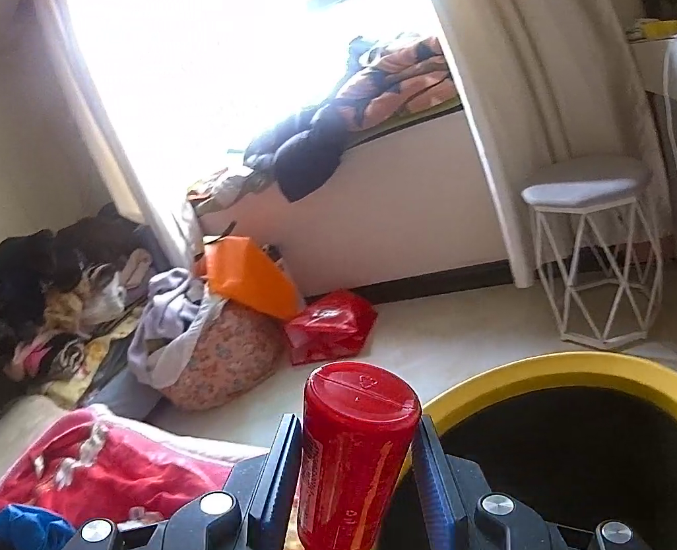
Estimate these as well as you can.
### Tell me the distance between the camera and pixel (347, 154). [m] Roughly is fine. Number only.
1.4

### What distance separates pixel (66, 310) from the camera? [m] Roughly is fine. Number only.
1.5

### Give me the range from the camera to pixel (57, 155). [m] Roughly is fine. Number only.
2.3

### I'm checking: pixel (153, 41) further than 1 m from the camera? Write 1 for yes and 0 for no.
1

